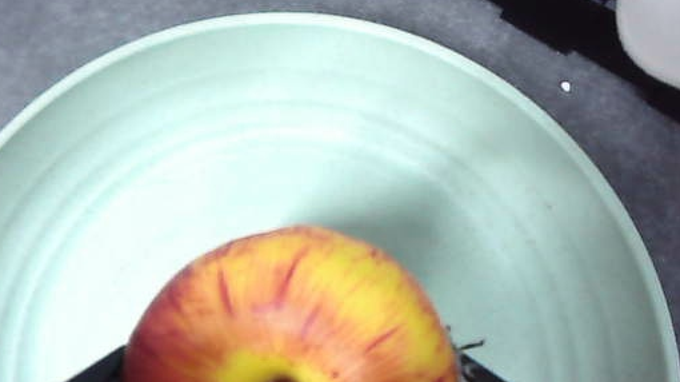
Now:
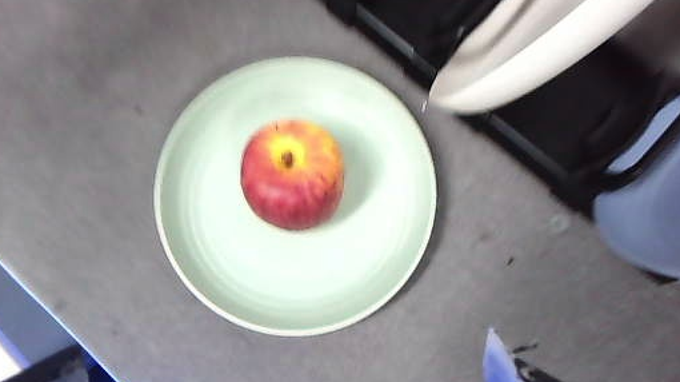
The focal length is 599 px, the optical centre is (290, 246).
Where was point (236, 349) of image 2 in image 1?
out of view
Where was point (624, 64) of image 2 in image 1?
out of view
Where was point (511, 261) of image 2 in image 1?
out of view
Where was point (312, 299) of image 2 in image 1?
out of view
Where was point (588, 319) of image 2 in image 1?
out of view
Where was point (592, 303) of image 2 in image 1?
out of view
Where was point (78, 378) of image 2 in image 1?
on the gripper
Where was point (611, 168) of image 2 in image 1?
out of view
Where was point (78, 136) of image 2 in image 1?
out of view
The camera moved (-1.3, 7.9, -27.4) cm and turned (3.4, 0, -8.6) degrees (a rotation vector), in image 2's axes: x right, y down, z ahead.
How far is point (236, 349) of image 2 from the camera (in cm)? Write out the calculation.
Match in image 1: out of view, so can't triangulate
Estimated depth: about 43.3 cm
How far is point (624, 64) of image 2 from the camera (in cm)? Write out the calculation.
Match in image 1: out of view, so can't triangulate
Estimated depth: about 44.3 cm
